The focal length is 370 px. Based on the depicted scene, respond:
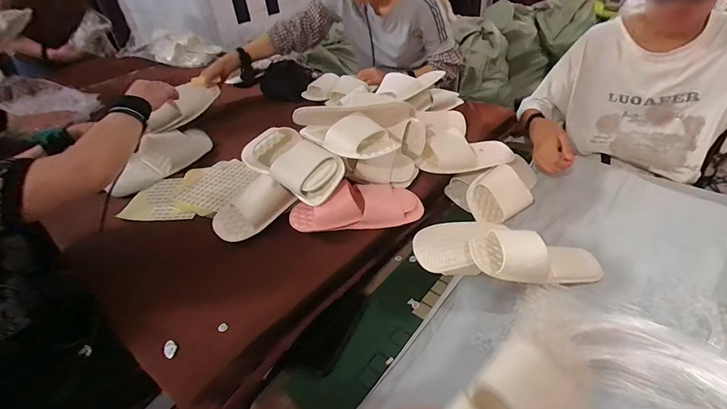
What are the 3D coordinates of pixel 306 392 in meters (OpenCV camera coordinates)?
(-0.088, 0.289, 0.567)

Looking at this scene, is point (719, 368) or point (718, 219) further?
point (718, 219)

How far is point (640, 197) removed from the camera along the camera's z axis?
0.861 metres

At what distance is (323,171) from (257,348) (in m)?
0.301

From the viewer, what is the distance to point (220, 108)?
121.7cm

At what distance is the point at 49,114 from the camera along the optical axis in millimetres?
1518

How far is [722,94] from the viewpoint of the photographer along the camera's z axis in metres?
0.884

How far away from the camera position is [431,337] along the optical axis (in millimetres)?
610

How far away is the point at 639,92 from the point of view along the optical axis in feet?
3.256

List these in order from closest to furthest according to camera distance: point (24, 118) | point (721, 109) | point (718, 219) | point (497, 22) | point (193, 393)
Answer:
point (193, 393) < point (718, 219) < point (721, 109) < point (24, 118) < point (497, 22)

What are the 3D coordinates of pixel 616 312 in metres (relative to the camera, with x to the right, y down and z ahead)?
(0.399, 0.170, 0.582)

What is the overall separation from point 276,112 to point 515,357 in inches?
48.95

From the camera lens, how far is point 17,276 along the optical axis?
0.694 meters

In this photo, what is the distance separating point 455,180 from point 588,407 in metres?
0.578

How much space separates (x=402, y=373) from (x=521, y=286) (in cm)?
26.2

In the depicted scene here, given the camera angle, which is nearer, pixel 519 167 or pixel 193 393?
pixel 193 393

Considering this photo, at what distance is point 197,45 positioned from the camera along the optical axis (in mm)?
1619

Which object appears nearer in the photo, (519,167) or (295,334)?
(295,334)

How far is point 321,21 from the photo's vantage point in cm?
122.8

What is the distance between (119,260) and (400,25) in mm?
1041

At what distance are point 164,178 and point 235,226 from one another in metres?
0.347

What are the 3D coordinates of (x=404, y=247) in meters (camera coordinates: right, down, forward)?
(0.086, 0.092, 0.786)

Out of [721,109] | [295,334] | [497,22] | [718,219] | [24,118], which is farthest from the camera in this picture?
[497,22]
